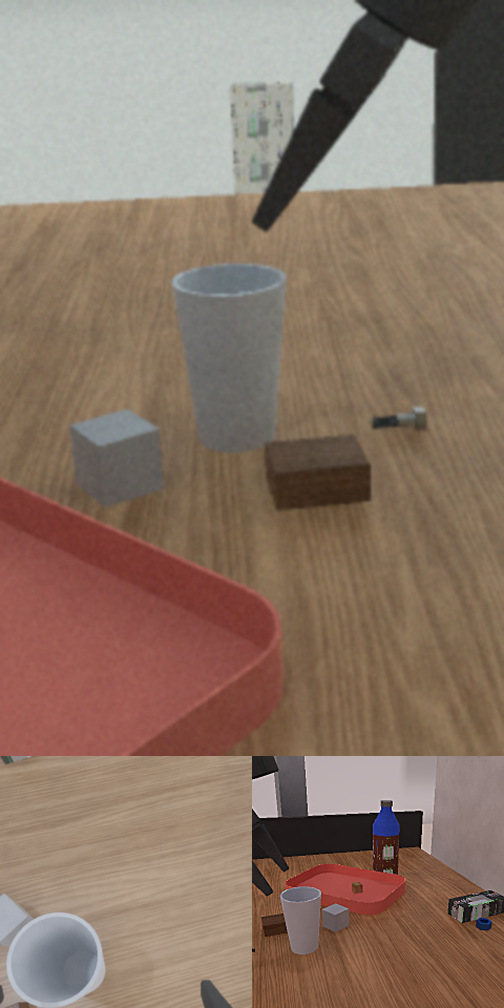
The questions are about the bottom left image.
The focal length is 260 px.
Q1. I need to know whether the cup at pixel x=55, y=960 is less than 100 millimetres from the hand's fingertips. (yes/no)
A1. No

